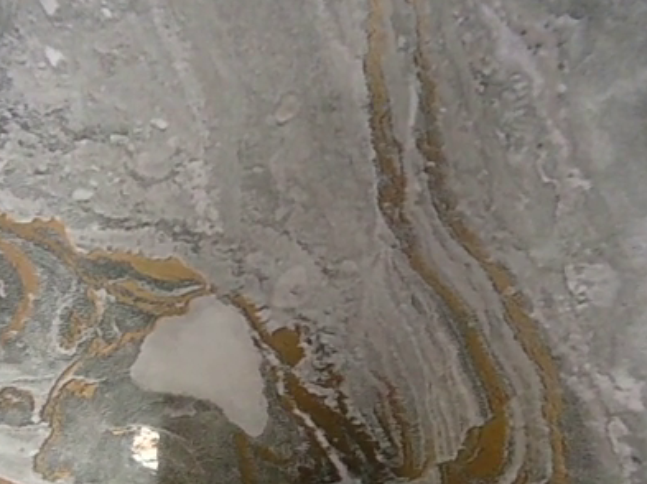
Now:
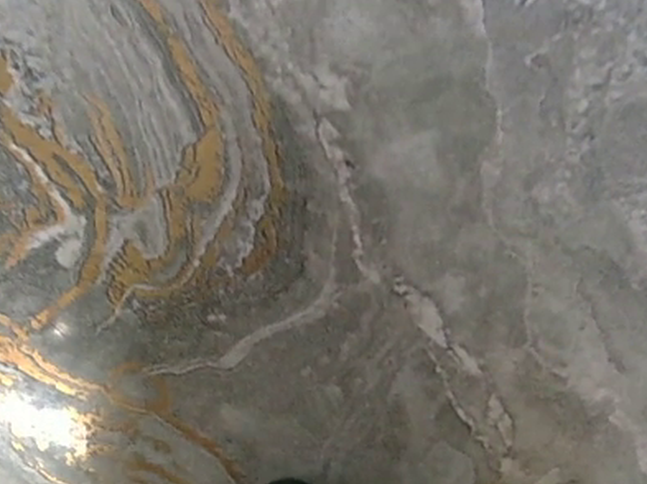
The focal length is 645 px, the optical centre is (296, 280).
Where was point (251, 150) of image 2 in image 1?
[537, 438]
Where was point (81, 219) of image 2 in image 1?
[357, 482]
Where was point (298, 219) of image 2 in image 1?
out of view
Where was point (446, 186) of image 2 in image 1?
out of view
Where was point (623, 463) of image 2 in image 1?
out of view
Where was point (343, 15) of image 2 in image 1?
out of view
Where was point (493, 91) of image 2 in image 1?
out of view
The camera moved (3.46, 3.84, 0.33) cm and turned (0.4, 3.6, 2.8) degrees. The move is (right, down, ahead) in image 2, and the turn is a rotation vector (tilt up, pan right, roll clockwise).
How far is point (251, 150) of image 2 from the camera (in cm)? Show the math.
Match in image 1: (537, 438)
Lens distortion: small
With the camera's turn undone = (537, 438) rotated by (-0.4, -3.6, -2.8) degrees = (500, 429)
Disparity in y = 429 - 150 = 279 px
Pixels from centre = 429 - 280 = 149 px
Depth = (focal length * move down - pixels from centre * move ahead) / disparity = (645 * 3.84 - 149 * 0.33) / 279 = (2476.8 - 49.17) / 279 = 2427.63 / 279 = 8.7 cm
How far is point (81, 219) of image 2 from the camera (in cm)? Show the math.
Match in image 1: (357, 482)
Lens distortion: small
With the camera's turn undone = (357, 482) rotated by (-0.4, -3.6, -2.8) degrees = (326, 484)
Disparity in y = 484 - 219 = 265 px
Pixels from centre = 484 - 280 = 204 px
Depth = (focal length * move down - pixels from centre * move ahead) / disparity = (645 * 3.84 - 204 * 0.33) / 265 = (2476.8 - 67.32) / 265 = 2409.48 / 265 = 9.1 cm
